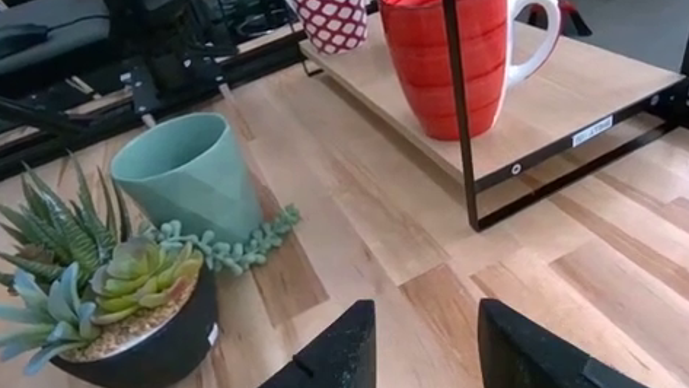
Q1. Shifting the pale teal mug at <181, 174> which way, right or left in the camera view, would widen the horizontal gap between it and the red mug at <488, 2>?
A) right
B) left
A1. B) left

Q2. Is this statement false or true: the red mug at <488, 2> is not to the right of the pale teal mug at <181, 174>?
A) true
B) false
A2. B) false

